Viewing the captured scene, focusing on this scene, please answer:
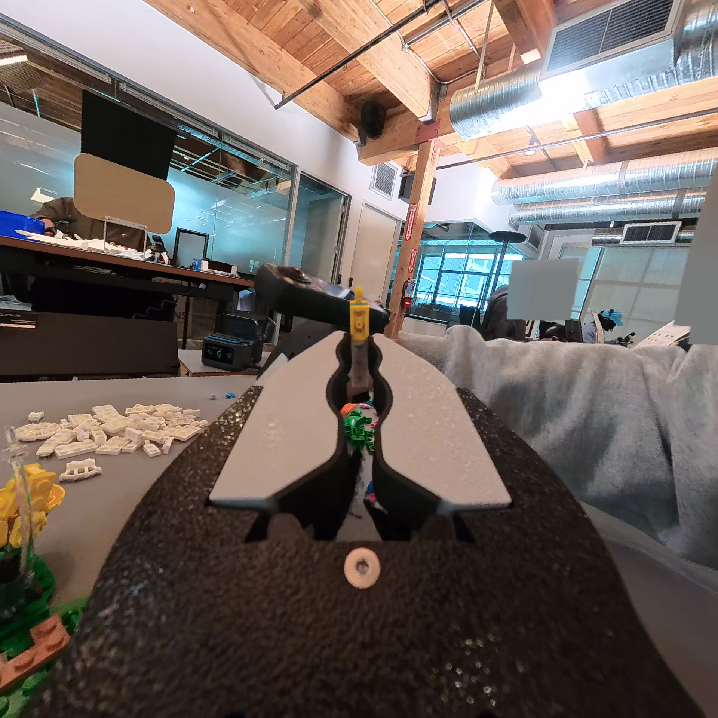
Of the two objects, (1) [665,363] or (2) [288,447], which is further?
(1) [665,363]

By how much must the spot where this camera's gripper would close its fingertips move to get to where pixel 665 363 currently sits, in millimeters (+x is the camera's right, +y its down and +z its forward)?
(251, 13, 104)

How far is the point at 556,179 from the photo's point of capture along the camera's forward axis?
13.703 feet

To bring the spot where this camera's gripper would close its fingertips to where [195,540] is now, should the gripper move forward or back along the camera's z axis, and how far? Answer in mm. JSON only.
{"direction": "back", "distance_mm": 87}

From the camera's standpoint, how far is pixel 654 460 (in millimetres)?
223

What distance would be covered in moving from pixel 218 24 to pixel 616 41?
3447mm

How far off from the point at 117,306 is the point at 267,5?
3.467 meters

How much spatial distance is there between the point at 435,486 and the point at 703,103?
521.3 centimetres

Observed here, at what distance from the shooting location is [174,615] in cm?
4.4

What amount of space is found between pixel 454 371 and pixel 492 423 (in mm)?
219

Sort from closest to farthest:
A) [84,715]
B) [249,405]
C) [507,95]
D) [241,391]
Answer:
[84,715], [249,405], [241,391], [507,95]

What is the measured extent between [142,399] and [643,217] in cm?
613.3

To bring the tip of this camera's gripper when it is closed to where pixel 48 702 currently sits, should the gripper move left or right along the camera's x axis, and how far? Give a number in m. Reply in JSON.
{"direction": "left", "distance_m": 0.041}

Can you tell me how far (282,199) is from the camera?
4.028m

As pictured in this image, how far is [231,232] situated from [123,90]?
1438 mm

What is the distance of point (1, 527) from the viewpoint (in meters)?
0.128

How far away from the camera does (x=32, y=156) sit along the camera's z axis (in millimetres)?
2526

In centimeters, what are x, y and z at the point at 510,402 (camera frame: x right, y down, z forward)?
(13.8, 4.0, 27.5)

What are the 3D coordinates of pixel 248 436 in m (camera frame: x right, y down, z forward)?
(-0.028, 0.020, 0.078)

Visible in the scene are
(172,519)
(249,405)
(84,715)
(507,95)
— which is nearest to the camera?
(84,715)

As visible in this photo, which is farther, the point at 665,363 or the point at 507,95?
the point at 507,95

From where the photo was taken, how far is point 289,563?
0.164 ft

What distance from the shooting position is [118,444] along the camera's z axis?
260 millimetres

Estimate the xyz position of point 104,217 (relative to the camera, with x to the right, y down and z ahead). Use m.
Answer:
(-1.086, -0.603, 1.283)

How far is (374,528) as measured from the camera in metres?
0.225

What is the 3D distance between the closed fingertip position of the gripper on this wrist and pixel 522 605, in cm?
11.1

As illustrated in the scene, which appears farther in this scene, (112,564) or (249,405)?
(249,405)
